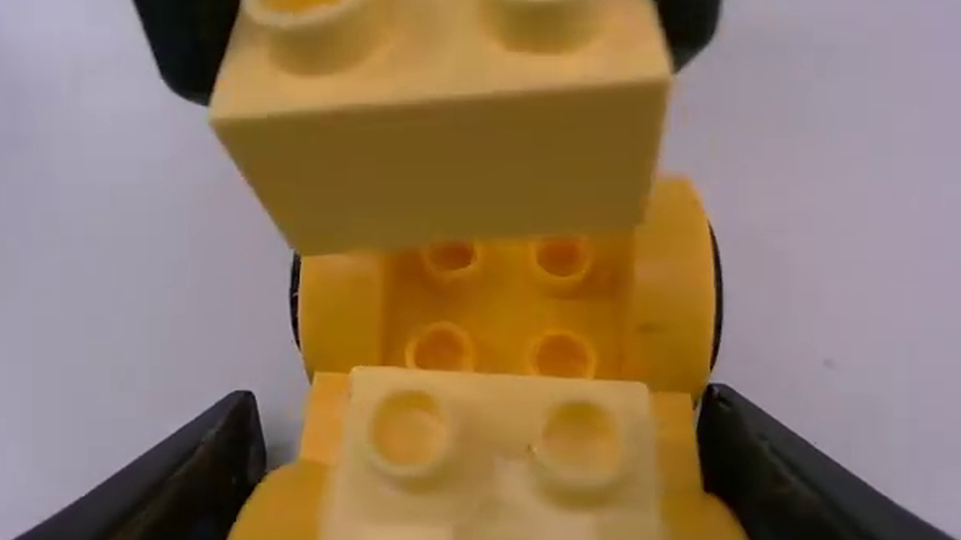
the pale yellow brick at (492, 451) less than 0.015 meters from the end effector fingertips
nope

